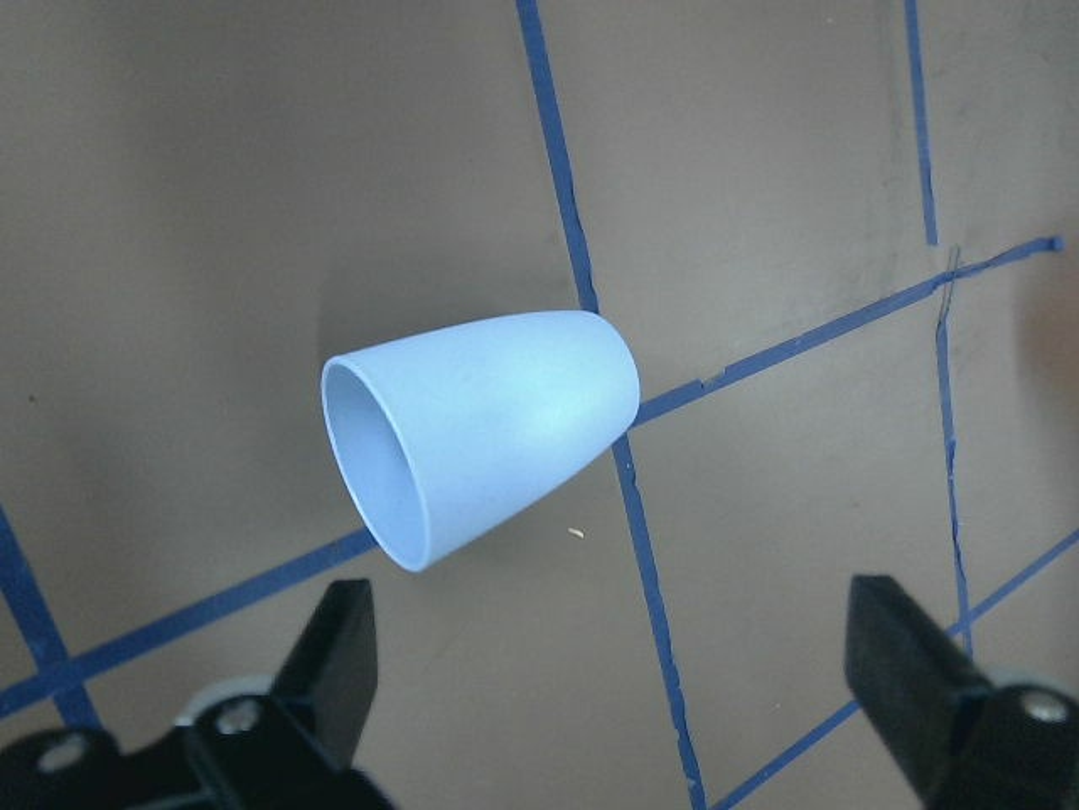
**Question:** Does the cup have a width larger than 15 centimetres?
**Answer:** Nope.

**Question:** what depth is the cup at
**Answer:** It's 25.2 centimetres away.

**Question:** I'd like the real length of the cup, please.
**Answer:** It measures roughly 11.7 centimetres.

